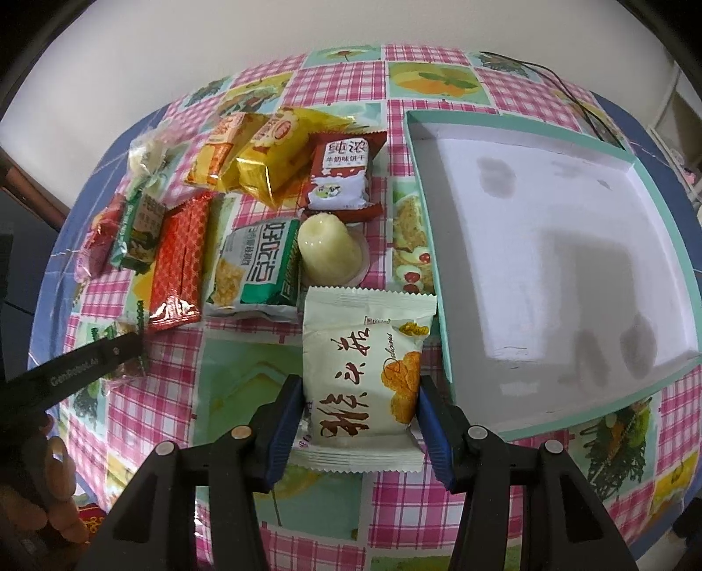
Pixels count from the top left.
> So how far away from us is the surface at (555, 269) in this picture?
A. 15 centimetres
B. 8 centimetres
A
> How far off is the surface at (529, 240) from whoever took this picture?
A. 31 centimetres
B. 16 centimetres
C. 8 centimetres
B
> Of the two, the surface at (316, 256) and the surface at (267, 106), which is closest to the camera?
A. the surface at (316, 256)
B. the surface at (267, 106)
A
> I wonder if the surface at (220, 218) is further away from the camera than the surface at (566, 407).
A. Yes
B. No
A
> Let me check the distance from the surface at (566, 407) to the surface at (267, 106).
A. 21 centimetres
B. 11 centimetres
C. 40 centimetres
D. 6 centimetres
C
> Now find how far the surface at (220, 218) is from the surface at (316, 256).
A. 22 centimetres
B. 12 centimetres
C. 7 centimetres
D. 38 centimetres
B
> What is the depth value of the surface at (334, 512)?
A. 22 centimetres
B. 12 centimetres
B
